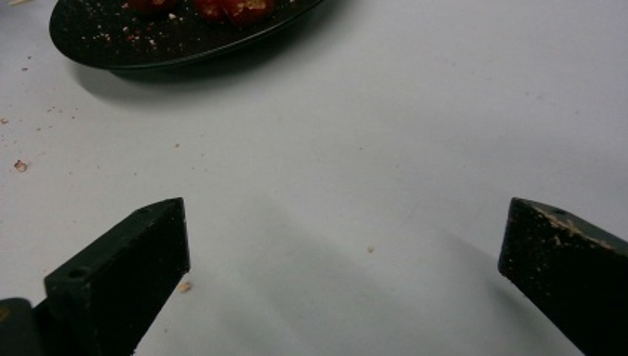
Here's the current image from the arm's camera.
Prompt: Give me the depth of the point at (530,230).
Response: 7.4cm

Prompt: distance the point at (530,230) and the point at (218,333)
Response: 9.5cm

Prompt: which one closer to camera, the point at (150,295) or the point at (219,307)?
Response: the point at (150,295)

